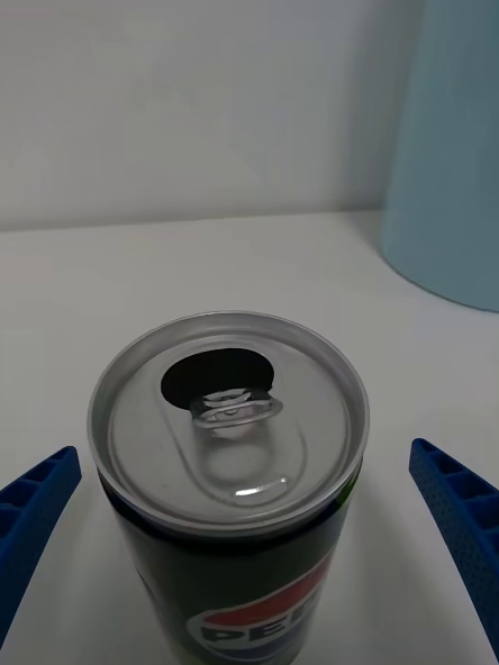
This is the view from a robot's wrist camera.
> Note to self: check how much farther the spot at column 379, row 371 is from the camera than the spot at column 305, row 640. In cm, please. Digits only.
10.3
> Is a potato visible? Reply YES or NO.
NO
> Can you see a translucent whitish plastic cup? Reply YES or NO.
NO
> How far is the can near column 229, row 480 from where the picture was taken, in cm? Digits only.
7.3
